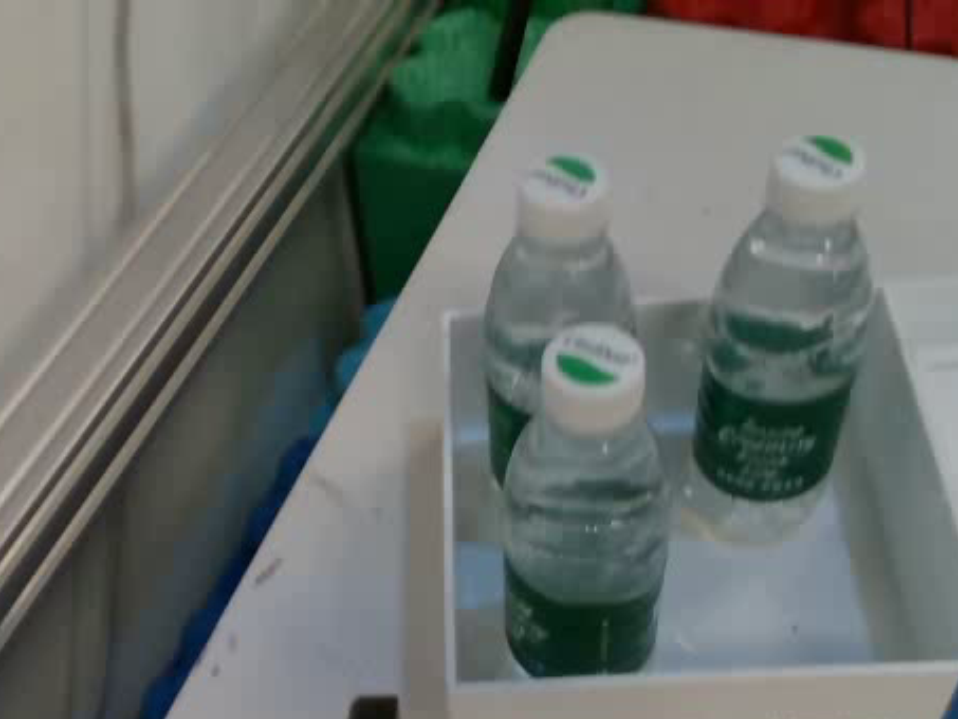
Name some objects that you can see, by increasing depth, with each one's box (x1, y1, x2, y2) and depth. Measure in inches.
- clear plastic water bottle: [503, 324, 668, 677], 16.4 in
- clear plastic water bottle: [484, 154, 634, 484], 18.3 in
- clear plastic water bottle: [683, 137, 873, 543], 18.5 in
- green plastic crate: [353, 0, 641, 300], 36.5 in

